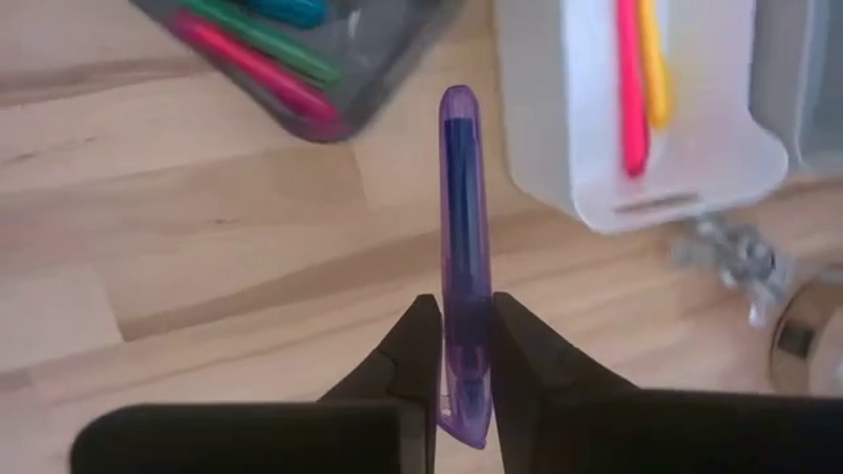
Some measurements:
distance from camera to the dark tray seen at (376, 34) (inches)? ~9.6 inches
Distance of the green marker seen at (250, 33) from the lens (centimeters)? ~22.1 centimeters
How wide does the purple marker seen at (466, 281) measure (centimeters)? ~1.2 centimeters
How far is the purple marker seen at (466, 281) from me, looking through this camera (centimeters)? ~10.3 centimeters
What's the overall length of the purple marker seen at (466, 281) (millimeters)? ~91 millimeters
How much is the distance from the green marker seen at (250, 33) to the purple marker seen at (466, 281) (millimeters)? ~193 millimeters
